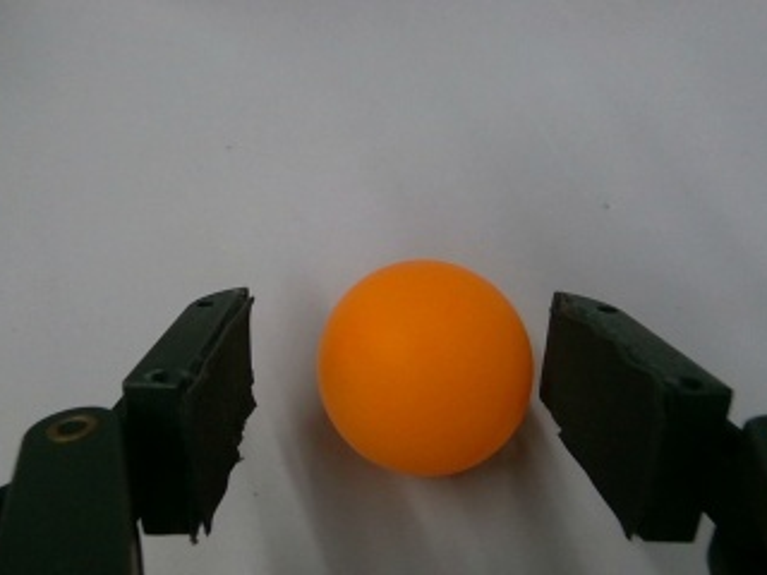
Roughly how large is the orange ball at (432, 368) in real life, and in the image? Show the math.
Actual size ≈ 3.8 cm
Edge pixels: (319, 368), (533, 368)
Size in pixels = 533 − 319 = 214 px
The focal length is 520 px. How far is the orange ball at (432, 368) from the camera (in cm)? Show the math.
Distance = focal length × actual size ÷ size in pixels = 520 × 3.8 ÷ 214 = 9.2 cm
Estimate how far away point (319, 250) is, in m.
0.137
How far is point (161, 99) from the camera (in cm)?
16.4
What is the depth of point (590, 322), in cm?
8.1
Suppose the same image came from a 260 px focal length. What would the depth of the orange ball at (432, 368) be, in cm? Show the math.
Distance = focal length × actual size ÷ size in pixels = 260 × 3.8 ÷ 214 = 4.6 cm
